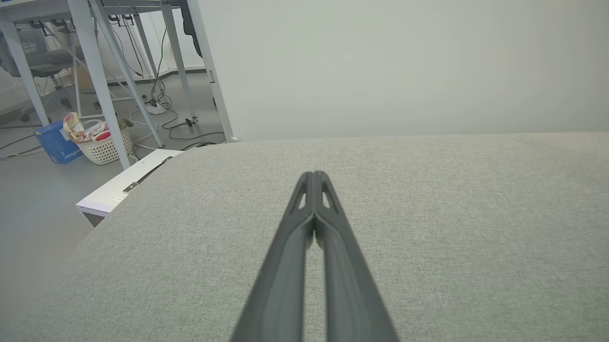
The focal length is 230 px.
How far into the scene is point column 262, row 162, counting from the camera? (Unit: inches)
15.8 in from the camera.

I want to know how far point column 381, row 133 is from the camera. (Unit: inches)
Depth: 27.1 in.

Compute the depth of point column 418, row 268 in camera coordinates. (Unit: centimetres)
Maybe 21.9 cm.

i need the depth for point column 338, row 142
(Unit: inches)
It's roughly 17.7 in from the lens.

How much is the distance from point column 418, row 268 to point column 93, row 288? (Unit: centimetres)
Estimated: 33.8 cm.

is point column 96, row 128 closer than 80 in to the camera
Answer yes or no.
Yes

